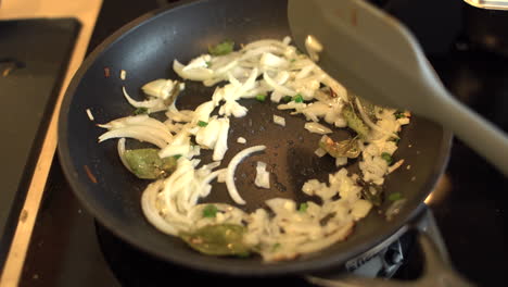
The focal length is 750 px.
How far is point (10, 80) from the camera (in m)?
0.633
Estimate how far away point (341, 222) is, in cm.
49.0
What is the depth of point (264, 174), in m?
0.536
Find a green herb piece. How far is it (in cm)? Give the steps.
Pixel: (218, 239)
Edge pixels: (180, 237), (249, 247)
Apparent size = sqrt((249 - 180)^2 + (247 - 237)^2) = 70 px
True size: about 4.4 cm
Distance from the camera = focal length * true size / apparent size = 750 * 4.4 / 70 = 47.1 cm
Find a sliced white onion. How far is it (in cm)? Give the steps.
Pixel: (233, 169)
Edge pixels: (230, 196), (246, 148)
Apparent size = sqrt((246 - 230)^2 + (196 - 148)^2) = 51 px
True size: about 3.6 cm
Distance from the camera = focal length * true size / apparent size = 750 * 3.6 / 51 = 52.9 cm
